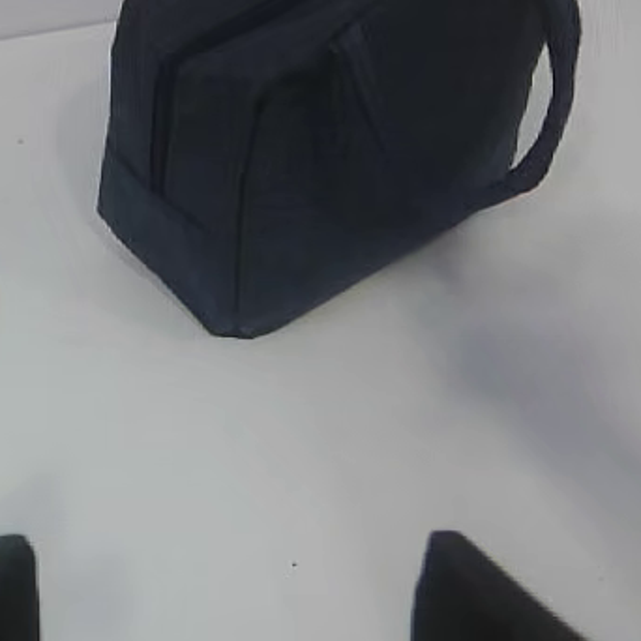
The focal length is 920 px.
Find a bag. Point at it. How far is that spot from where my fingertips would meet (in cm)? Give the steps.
Where the fingertips would meet: at (225, 598), depth ~ 12.0 cm
Bag: at (323, 90), depth ~ 40.3 cm
Ahead = object depth - fingertip depth = 40.3 - 12.0 = 28.3 cm
Right of the fingertips ~ 4.8 cm
Down from the fingertips ~ -14.7 cm
Distance = sqrt(ahead**2 + right**2 + down**2) = sqrt(28.3**2 + 4.8**2 + (-14.7)**2) = 32.2 cm
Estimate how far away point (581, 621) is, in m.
0.41
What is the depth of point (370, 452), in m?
0.47
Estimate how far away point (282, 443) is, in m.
0.47
